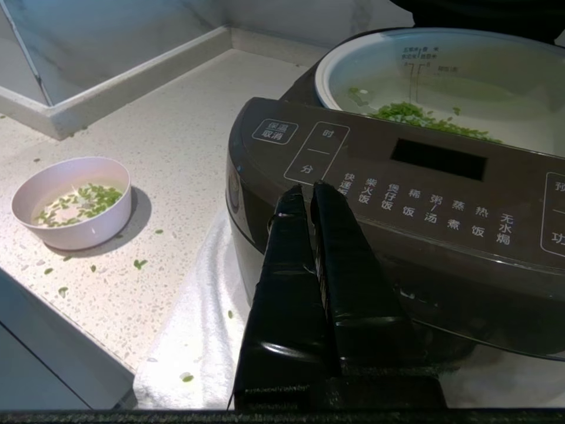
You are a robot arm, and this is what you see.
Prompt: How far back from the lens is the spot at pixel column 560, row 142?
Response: 13.3 inches

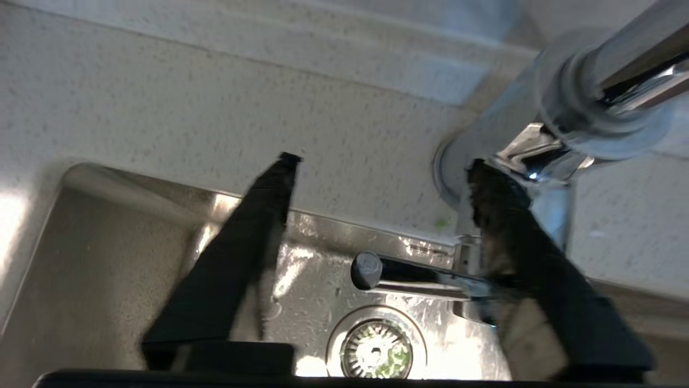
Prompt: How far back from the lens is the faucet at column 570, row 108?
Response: 4.7 inches

